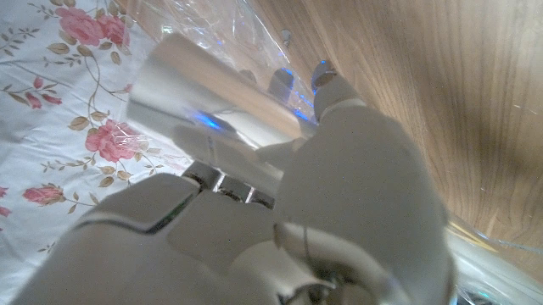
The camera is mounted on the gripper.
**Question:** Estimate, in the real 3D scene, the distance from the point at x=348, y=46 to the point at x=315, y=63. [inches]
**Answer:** ~2.0 inches

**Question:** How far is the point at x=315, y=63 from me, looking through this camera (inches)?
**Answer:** About 10.7 inches.

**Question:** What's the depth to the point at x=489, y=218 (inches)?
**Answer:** It's 15.7 inches away.

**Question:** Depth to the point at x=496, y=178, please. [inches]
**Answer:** I'd estimate 11.9 inches.

